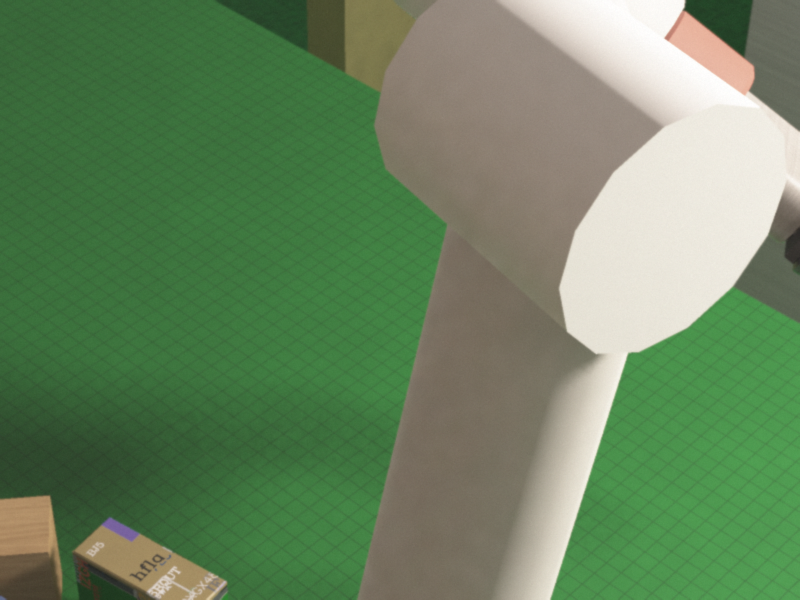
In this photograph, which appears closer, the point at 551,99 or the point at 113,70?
the point at 551,99

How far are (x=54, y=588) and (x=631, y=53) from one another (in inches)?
20.83

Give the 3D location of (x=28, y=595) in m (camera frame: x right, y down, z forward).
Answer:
(-0.198, 0.157, 1.031)

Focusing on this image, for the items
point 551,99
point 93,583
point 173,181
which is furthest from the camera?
point 173,181

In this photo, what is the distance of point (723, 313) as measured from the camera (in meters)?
1.255

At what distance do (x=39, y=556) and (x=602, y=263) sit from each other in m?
0.485

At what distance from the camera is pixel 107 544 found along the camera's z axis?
39.69 inches

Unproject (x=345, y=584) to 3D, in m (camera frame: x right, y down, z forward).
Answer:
(-0.030, 0.158, 1.080)

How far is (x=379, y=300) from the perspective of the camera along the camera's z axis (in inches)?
49.65

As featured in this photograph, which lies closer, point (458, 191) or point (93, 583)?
point (458, 191)

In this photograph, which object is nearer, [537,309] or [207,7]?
[537,309]

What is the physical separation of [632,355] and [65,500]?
36.4cm

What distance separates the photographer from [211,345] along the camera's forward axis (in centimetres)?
122.7

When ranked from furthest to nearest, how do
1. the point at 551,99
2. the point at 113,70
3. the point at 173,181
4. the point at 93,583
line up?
the point at 113,70 → the point at 173,181 → the point at 93,583 → the point at 551,99

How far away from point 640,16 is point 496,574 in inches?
11.53

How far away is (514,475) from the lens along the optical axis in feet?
2.311

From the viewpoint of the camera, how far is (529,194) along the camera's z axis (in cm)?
62.2

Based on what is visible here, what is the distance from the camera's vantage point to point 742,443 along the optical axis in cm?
116.6

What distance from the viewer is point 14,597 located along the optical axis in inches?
40.58

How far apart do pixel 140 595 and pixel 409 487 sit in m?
0.302

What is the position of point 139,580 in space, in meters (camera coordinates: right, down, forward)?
(-0.133, 0.143, 0.990)

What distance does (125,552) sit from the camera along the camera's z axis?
3.294ft

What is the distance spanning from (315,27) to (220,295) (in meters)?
0.762
